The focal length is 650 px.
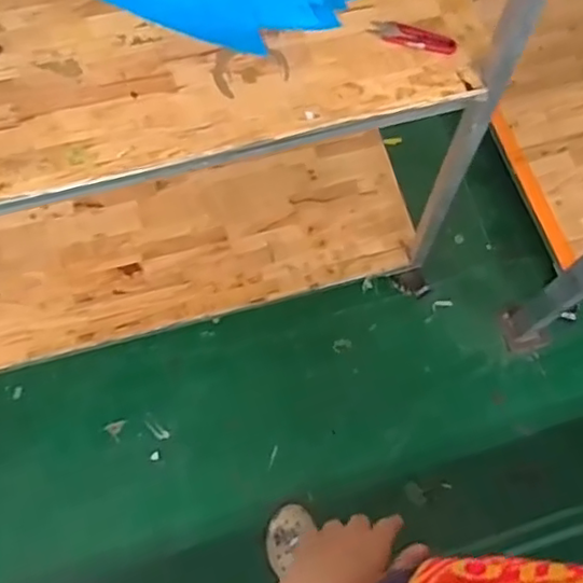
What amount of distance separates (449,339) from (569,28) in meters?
0.88

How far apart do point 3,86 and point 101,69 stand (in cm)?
12.2

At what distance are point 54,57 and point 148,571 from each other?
118.2 centimetres

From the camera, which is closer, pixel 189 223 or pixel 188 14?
pixel 188 14

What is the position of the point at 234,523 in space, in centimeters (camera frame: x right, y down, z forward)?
(-11.7, 48.7, 148.4)

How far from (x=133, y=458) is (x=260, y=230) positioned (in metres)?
0.56

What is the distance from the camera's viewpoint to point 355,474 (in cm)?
151.1

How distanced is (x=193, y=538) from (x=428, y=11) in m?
1.16

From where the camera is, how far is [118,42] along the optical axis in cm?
82.5

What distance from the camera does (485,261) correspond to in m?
1.55

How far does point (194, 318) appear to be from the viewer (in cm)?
139.7

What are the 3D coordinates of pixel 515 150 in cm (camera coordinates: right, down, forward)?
(54.4, -34.5, 149.6)

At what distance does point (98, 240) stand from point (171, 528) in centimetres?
63.0

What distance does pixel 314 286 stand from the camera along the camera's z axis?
1.44 m

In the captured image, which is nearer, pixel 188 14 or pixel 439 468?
pixel 188 14

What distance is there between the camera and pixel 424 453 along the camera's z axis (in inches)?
60.55

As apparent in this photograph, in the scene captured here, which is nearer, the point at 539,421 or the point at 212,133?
the point at 212,133

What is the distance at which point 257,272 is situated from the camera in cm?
142.3

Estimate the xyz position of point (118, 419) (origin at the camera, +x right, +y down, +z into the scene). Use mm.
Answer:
(-368, 265, 1473)

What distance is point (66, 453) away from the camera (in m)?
1.49

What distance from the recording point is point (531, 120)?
4.959ft
